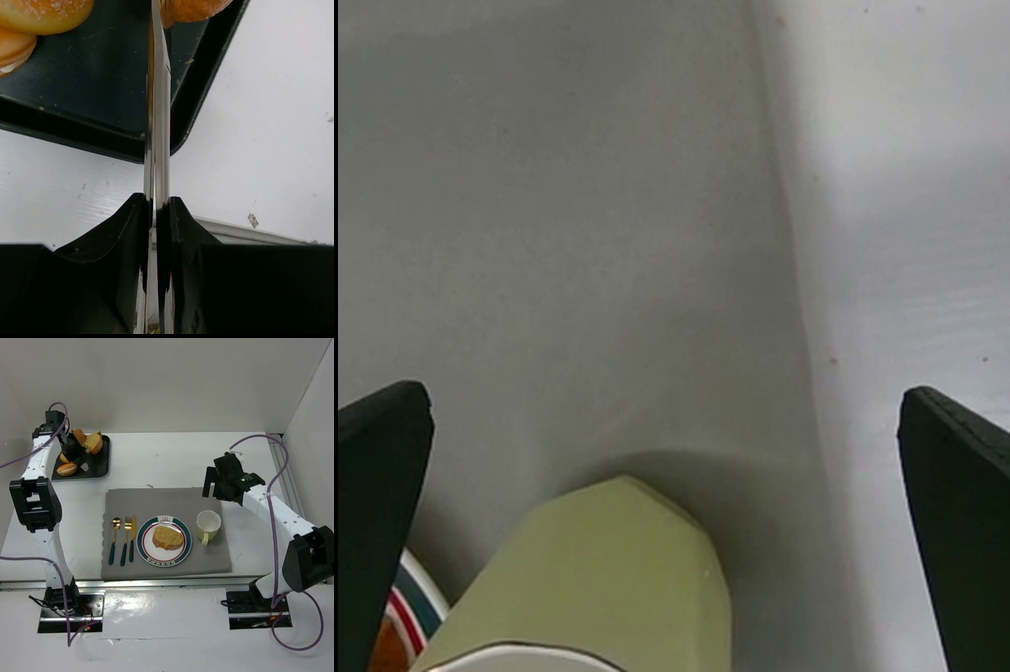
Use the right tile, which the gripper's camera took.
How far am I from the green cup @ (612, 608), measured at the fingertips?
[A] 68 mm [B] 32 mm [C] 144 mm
A
